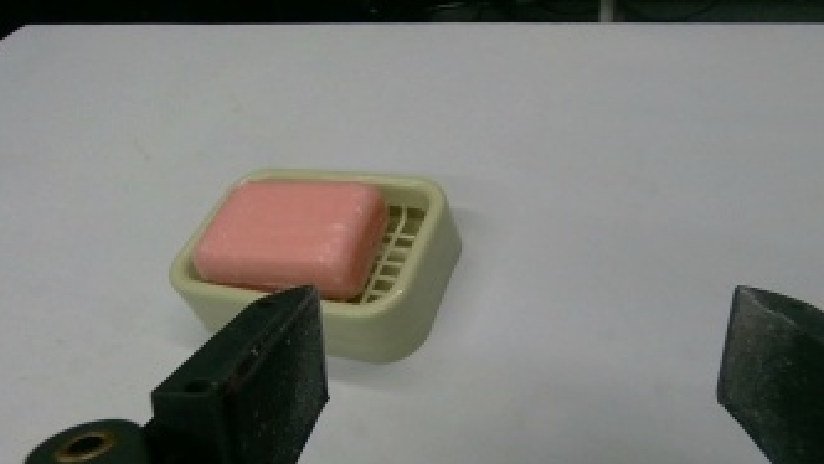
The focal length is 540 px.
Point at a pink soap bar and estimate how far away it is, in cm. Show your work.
Pixel: (294, 232)
Opposite edges: (213, 224), (378, 244)
Size in the image = √((378 - 213)² + (244 - 224)²) = 166 px
True size ≈ 7.6 cm
Depth = focal length × true size / size in the image = 540 × 7.6 / 166 = 24.7 cm
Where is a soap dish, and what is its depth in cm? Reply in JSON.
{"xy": [376, 323], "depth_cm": 21.7}
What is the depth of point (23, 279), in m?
0.314
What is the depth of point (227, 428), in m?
0.068
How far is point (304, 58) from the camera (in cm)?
42.5
